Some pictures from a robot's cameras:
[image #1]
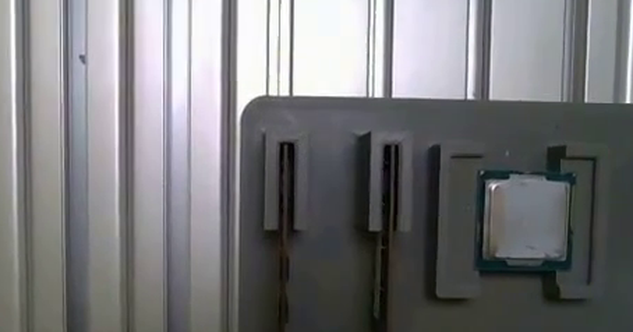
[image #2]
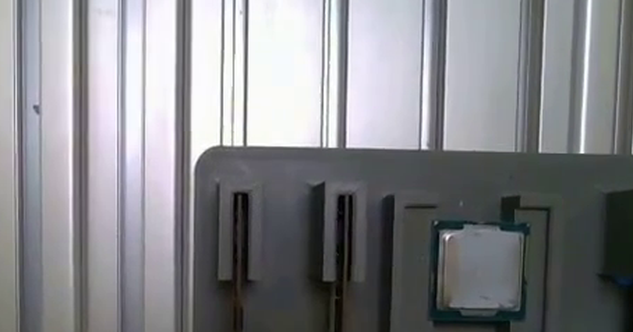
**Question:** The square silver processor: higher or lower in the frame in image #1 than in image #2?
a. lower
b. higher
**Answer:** b. higher

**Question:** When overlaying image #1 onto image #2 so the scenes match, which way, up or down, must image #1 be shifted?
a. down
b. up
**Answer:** a. down

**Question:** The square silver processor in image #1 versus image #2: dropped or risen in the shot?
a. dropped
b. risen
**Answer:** b. risen

